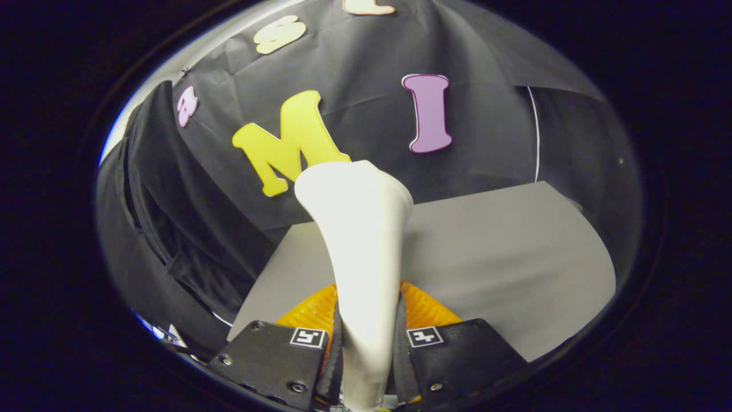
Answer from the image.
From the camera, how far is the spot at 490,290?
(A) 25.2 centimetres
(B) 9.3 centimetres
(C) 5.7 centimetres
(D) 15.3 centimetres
D

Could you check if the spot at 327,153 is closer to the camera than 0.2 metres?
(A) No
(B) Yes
A

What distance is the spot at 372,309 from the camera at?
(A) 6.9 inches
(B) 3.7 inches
B

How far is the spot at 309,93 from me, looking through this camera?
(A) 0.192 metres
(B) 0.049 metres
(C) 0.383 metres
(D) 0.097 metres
C

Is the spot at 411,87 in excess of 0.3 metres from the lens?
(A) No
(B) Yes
B

